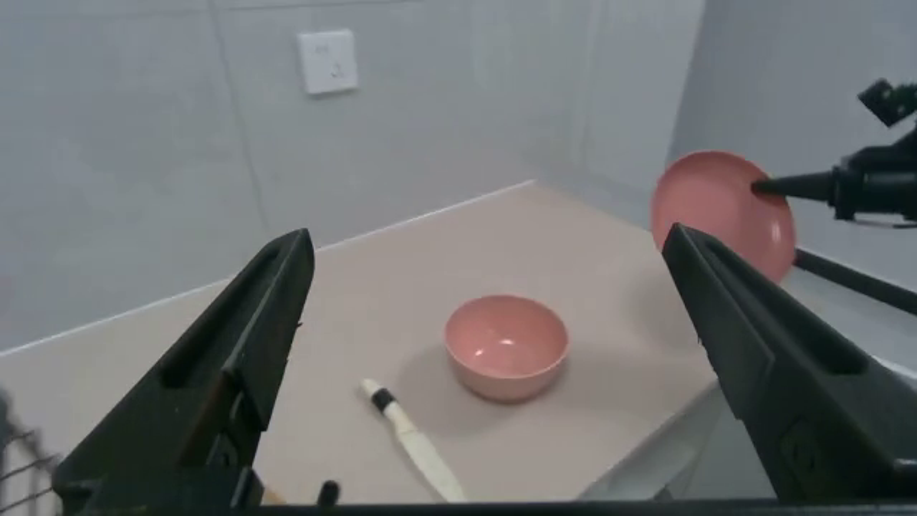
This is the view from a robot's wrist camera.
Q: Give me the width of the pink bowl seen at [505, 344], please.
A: 14.7 cm.
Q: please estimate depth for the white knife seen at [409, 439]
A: 50.1 cm.
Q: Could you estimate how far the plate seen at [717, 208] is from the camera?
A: 55.7 cm.
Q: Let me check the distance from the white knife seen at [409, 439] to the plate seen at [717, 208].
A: 44.4 cm.
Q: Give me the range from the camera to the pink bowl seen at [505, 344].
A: 62.6 cm.
